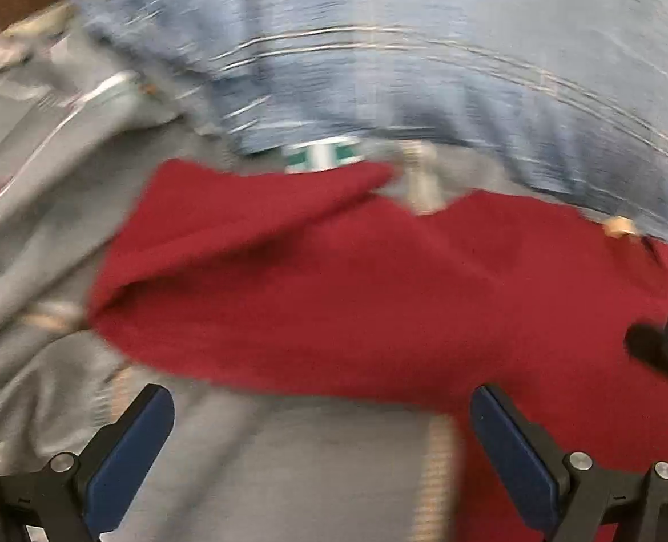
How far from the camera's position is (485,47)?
0.747ft

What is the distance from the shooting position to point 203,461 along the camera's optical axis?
130mm

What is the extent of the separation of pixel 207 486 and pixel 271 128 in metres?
0.291

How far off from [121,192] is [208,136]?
9.9 cm

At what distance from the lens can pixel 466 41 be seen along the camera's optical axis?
0.229 metres

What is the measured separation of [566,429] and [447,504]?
2.59 inches

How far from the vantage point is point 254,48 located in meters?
0.257

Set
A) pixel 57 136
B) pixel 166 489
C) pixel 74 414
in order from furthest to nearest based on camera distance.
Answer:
pixel 57 136, pixel 74 414, pixel 166 489

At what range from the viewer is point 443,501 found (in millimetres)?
123

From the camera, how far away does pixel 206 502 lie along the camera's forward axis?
13.0cm

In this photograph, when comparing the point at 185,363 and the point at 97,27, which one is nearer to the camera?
the point at 185,363

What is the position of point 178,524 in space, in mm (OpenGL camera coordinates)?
(-71, -116, -119)

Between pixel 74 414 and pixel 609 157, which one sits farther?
pixel 609 157

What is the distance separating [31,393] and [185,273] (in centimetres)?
11.1

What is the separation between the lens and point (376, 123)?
27.8cm

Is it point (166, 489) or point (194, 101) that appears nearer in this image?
point (166, 489)

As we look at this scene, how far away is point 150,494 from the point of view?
114 mm

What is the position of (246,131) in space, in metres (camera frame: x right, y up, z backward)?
(-0.079, 0.130, -0.300)

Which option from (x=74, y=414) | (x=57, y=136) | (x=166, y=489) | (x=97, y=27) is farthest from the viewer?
(x=97, y=27)

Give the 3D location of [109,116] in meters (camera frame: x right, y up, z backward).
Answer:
(-0.147, 0.104, -0.182)

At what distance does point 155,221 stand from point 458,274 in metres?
0.180

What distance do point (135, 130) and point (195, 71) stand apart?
87mm

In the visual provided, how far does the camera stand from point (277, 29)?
253 mm
